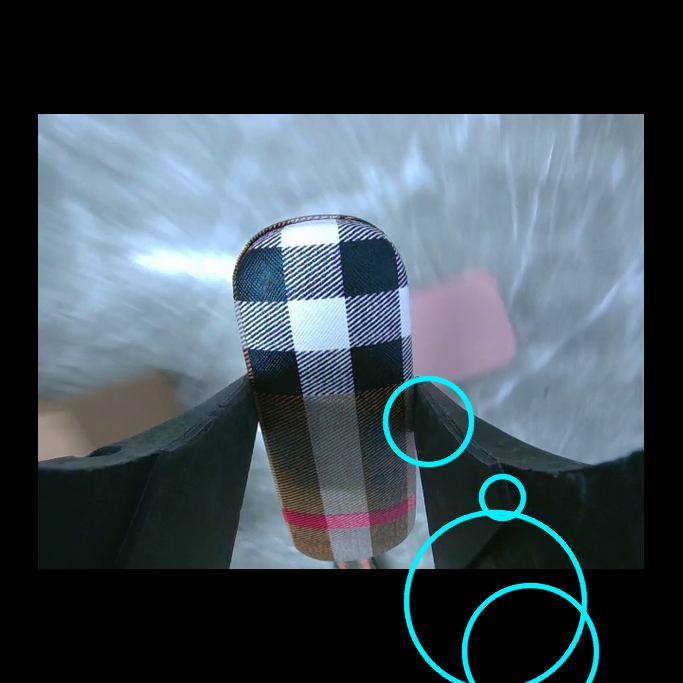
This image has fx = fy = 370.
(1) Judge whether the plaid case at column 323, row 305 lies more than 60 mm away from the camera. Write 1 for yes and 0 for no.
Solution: 1
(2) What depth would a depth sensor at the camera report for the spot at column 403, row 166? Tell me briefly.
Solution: I'd estimate 270 mm.
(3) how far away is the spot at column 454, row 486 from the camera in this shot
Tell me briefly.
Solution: The camera is 91 mm from the spot at column 454, row 486.
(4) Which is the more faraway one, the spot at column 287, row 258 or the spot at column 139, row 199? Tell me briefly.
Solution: The spot at column 139, row 199, I'd say.
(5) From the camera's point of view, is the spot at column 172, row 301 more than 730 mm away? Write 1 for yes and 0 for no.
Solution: 0
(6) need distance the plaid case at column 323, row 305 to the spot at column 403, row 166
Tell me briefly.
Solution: The distance is about 194 mm.
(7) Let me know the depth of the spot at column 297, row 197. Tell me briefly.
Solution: Its depth is about 280 mm.
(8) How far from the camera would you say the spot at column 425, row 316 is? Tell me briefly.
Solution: It's roughly 280 mm from the lens.
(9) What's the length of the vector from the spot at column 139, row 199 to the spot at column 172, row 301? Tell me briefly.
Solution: ~84 mm
